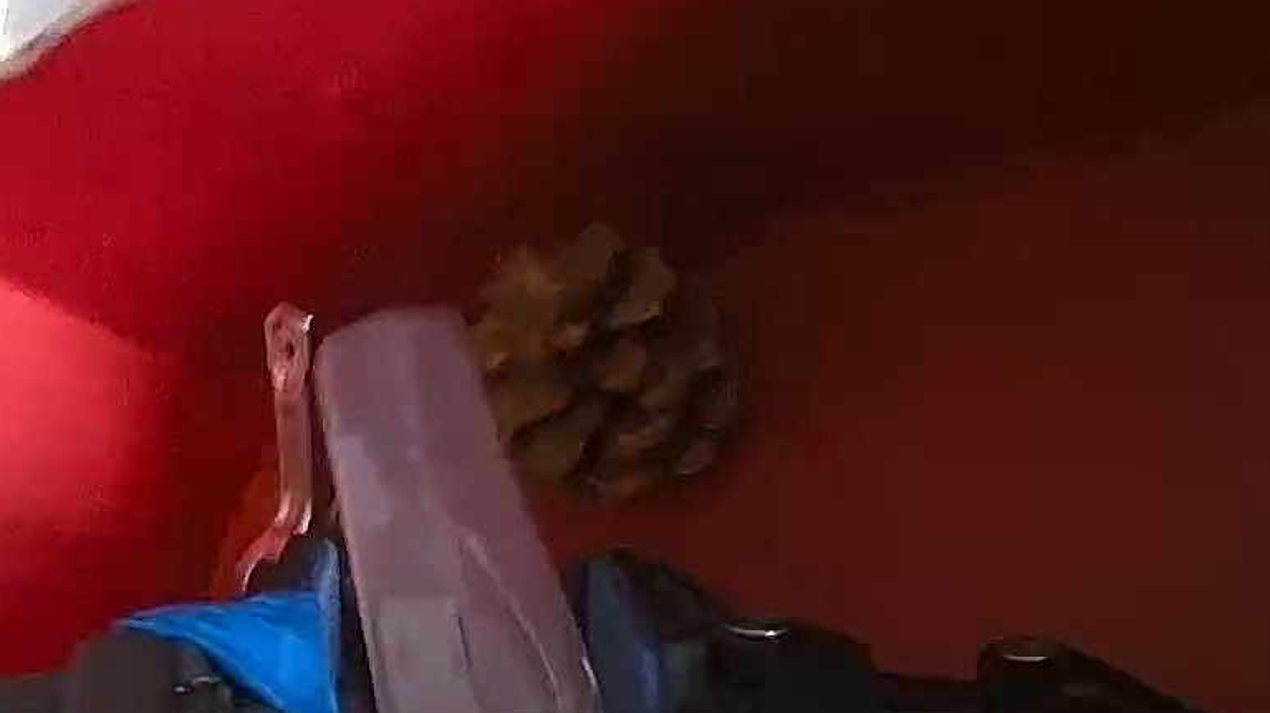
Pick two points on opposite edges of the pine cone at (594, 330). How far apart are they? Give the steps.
True size ≈ 4.8 cm
Edges: (567, 241), (645, 496)
Size in the image = √((645 − 567)² + (496 − 241)²) = 267 px
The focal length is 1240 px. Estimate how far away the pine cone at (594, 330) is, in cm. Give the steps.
Distance from the camera = focal length × true size ÷ size in the image = 1240 × 4.8 ÷ 267 = 22.3 cm
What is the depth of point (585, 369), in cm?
21.8
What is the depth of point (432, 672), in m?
0.113
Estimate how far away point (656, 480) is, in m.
0.220
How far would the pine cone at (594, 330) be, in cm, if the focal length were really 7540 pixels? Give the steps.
Distance from the camera = focal length × true size ÷ size in the image = 7540 × 4.8 ÷ 267 = 135.6 cm
